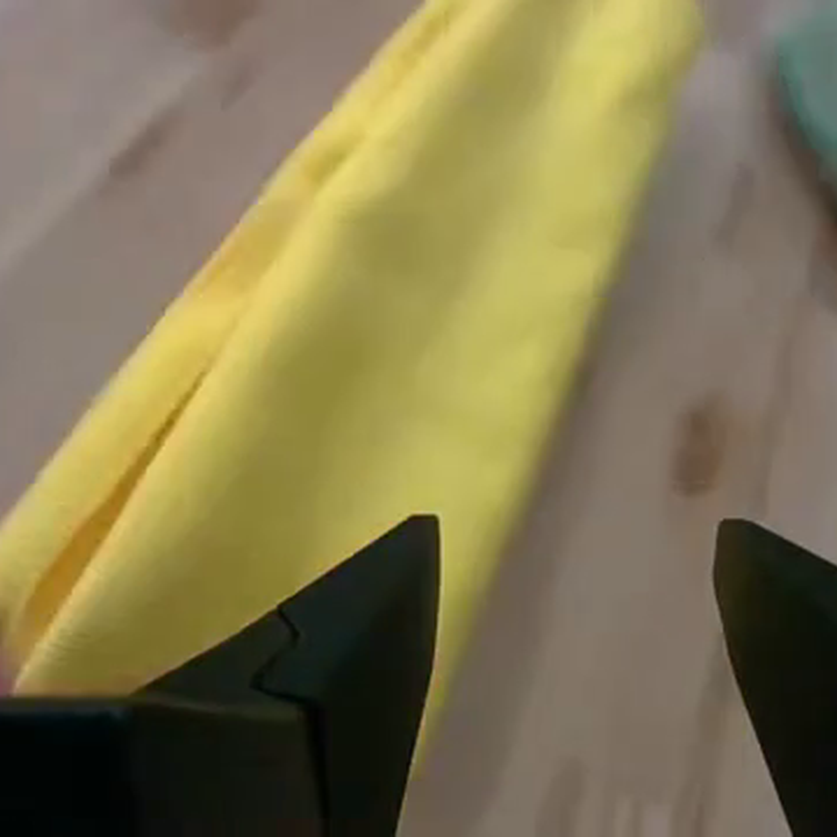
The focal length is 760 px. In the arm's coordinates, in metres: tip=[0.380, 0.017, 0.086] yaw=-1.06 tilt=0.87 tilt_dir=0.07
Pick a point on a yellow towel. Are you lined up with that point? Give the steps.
Yellow towel: pixel (256, 403)
Spot straight below the gripper: (394, 640)
Error right in the image ≈ -0.044 m
Error up in the image ≈ 0.044 m
Image right, in the arm's axes = (cos(yaw), sin(yaw)) = (cos(-1.06), sin(-1.06)) = (0.489, -0.872)
Image up, in the arm's axes = (-sin(yaw), cos(yaw)) = (0.872, 0.489)
Move = error right × image right + error up × image up = -0.044 × (0.489, -0.872) + 0.044 × (0.872, 0.489) = (0.017, 0.060) m
Target = tip + move = (0.380, 0.017) + (0.017, 0.060) = (0.397, 0.077) m
Distance to move = √(0.017² + 0.060²) = 0.062 m
Lined up (within 0.02 m)? 0.062 ≥ 0.02, so no
